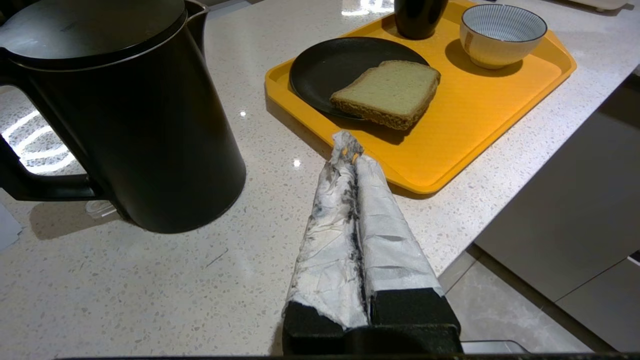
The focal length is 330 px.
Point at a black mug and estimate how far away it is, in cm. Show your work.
Position in the image: (417, 17)
Opposite edges: (395, 20), (439, 20)
Size in the image = 439 - 395 = 44 px
Physical size ≈ 7.2 cm
Distance = focal length × physical size / size in the image = 330 × 7.2 / 44 = 54.0 cm
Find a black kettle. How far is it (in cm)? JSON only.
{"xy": [120, 110], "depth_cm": 21.8}
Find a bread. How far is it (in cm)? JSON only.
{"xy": [387, 92], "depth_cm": 40.1}
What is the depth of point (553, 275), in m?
0.935
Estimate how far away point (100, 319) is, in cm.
27.1
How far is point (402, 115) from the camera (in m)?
0.363
